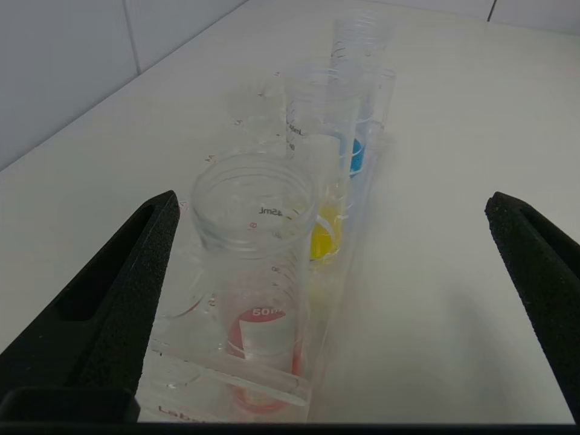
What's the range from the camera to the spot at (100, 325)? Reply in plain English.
Approximately 7.3 cm.
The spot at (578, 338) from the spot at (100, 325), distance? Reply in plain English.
About 9.5 cm.
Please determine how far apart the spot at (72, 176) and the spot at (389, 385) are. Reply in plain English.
Just about 25.7 cm.
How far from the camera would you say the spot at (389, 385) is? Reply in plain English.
About 19.0 cm.
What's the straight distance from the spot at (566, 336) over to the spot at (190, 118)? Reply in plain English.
Roughly 33.4 cm.
